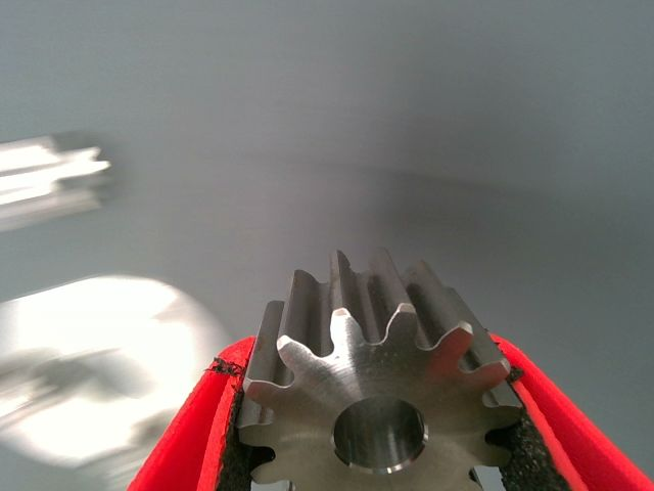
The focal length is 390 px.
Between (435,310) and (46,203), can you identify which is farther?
(46,203)

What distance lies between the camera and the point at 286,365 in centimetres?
6.6

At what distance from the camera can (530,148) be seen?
0.213 meters

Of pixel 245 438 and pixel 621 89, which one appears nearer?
pixel 245 438

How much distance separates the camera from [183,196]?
20.3 centimetres

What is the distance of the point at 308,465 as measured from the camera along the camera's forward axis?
7.1 cm

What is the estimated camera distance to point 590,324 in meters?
0.256

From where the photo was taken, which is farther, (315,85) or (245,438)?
(315,85)

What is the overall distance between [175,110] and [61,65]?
0.049 m

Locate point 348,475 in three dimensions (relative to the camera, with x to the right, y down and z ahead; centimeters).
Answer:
(0.3, 4.3, 7.1)

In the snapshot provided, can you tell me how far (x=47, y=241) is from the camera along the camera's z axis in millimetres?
208

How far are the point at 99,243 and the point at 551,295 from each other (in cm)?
27.0

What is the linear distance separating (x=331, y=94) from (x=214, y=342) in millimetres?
156

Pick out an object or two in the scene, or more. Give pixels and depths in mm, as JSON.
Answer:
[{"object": "larger gear", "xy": [378, 380], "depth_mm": 67}]

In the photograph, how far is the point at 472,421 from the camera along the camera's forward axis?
0.070 metres

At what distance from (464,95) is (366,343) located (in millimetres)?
174

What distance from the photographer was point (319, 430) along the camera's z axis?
0.069 metres

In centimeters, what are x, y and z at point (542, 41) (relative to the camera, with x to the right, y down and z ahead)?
(10.4, -9.9, 19.4)
